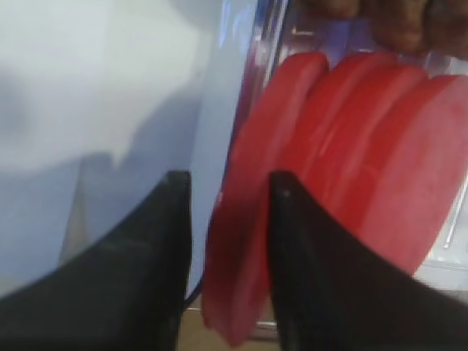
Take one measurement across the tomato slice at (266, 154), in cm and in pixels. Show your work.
True size ~ 7.2 cm
Edge pixels: (219, 332), (293, 54)
Size in the image = sqrt((293 - 219)**2 + (332 - 54)**2) = 288 px
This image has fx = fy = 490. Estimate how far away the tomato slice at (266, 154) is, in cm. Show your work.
Distance from the camera = focal length * true size / size in the image = 490 * 7.2 / 288 = 12.2 cm
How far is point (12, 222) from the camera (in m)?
0.17
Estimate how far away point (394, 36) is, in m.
0.13
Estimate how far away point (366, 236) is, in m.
0.13
